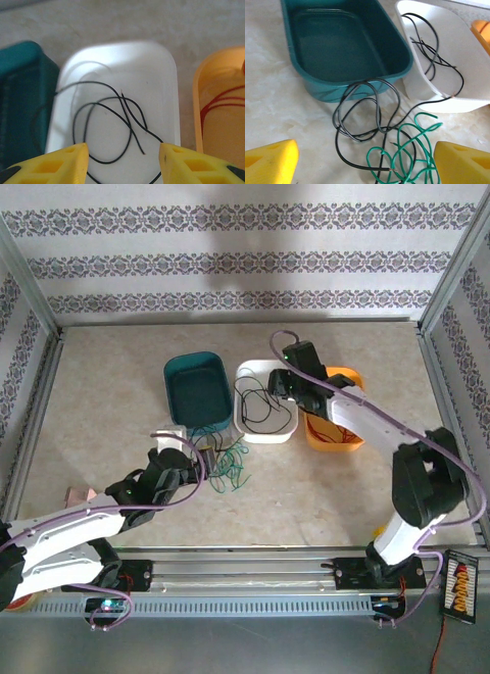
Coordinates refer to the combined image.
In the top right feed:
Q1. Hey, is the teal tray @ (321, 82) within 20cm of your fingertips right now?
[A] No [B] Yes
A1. B

